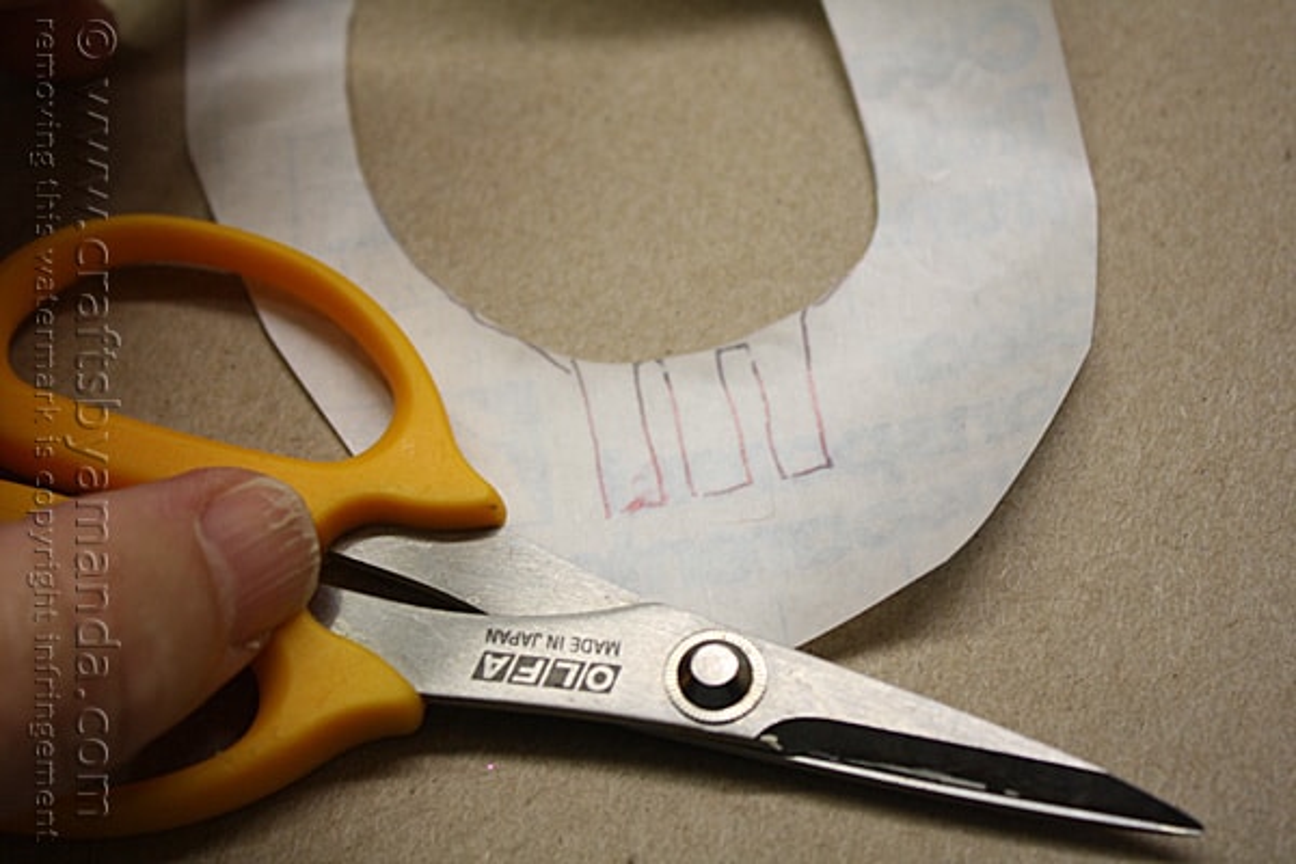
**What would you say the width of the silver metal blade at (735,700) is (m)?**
0.009 meters

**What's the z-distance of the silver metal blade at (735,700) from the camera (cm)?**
17.7 centimeters

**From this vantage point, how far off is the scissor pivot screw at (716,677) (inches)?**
7.0 inches

